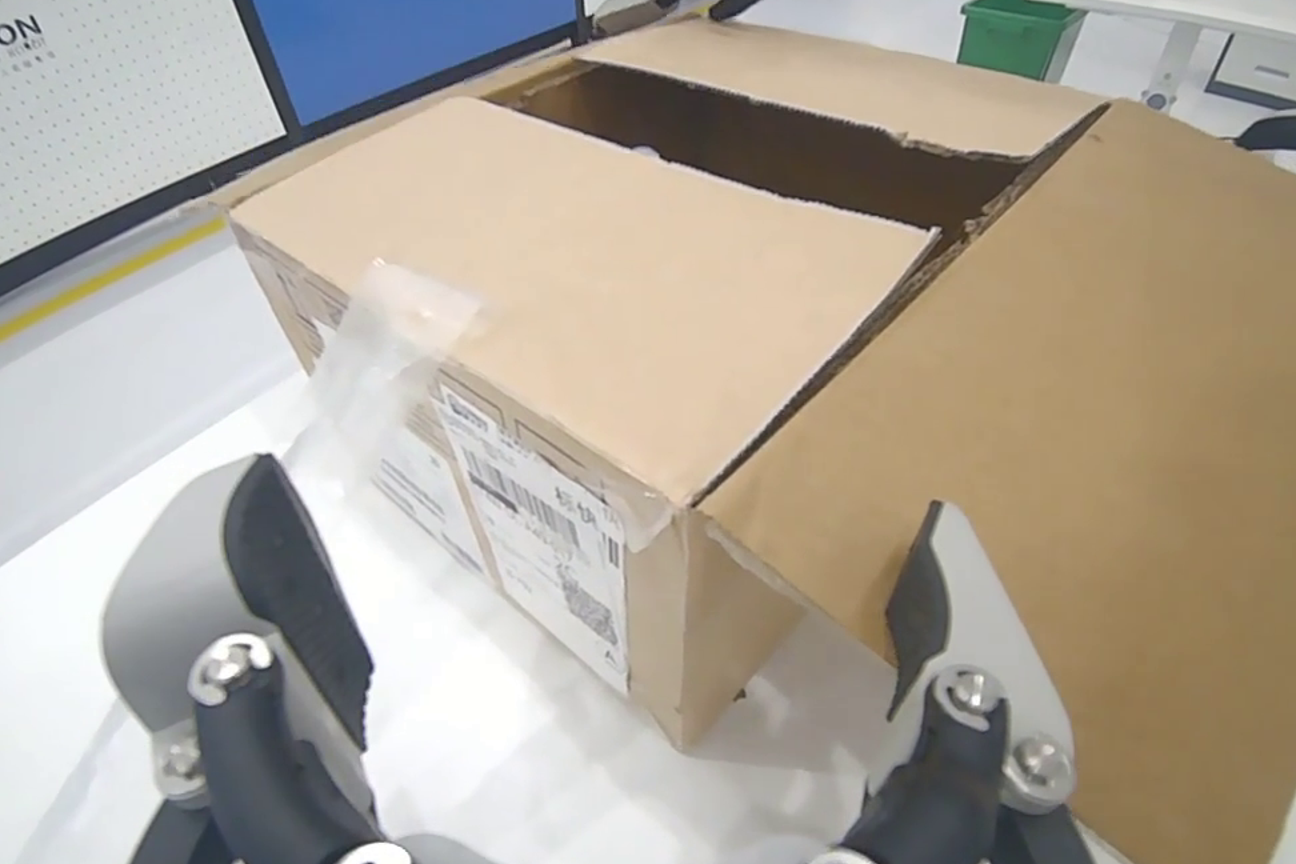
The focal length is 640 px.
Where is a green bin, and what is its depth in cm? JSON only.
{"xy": [1011, 32], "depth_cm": 148.5}
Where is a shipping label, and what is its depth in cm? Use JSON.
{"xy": [536, 518], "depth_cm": 20.3}
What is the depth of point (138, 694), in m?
0.075
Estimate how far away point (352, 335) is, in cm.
19.8
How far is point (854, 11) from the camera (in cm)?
315.4
